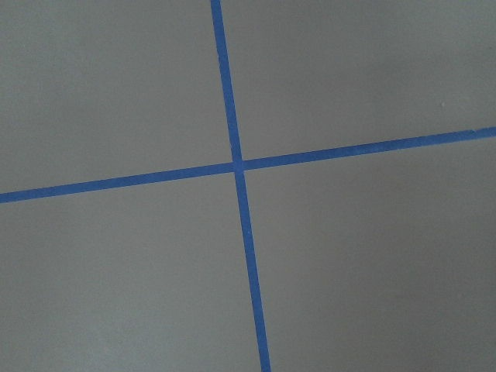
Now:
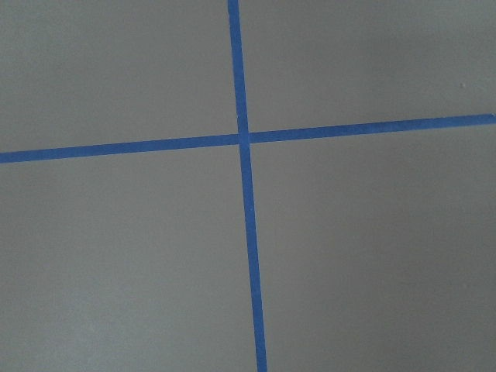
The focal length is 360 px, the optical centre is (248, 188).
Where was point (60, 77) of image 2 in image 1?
[67, 120]
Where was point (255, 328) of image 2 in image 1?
[259, 345]
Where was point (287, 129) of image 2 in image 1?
[278, 155]
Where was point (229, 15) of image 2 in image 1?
[219, 54]
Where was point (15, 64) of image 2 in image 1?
[26, 110]
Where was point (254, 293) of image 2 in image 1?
[256, 311]
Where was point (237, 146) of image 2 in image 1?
[232, 173]
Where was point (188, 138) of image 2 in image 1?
[187, 168]
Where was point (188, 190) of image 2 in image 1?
[189, 217]
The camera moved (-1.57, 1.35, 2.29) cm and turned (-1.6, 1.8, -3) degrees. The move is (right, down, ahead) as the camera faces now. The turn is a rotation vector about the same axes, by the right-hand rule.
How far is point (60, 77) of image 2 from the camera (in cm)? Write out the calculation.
Match in image 1: (67, 120)
Lens distortion: small
Without the rotation = (67, 120) rotated by (1.6, -1.8, 3) degrees = (56, 98)
Disparity in y = 98 - 77 = 21 px
Pixels from centre = 98 - 188 = -90 px
Depth = (focal length × move down - pixels from centre × move ahead) / disparity = (360 × 1.35 - (-90) × 2.29) / 21 = (486 - (-206.1)) / 21 = 692.1 / 21 = 33.0 cm
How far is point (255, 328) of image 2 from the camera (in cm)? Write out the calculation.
Match in image 1: (259, 345)
Lens distortion: small
Without the rotation = (259, 345) rotated by (1.6, -1.8, 3) degrees = (240, 333)
Disparity in x = 240 - 255 = -15 px
Pixels from centre = 240 - 248 = -8 px
Depth = (focal length × move right - pixels from centre × move ahead) / disparity = (360 × (-1.57) - (-8) × 2.29) / (-15) = (-565.2 - (-18.32)) / (-15) = -546.88 / (-15) = 36.5 cm
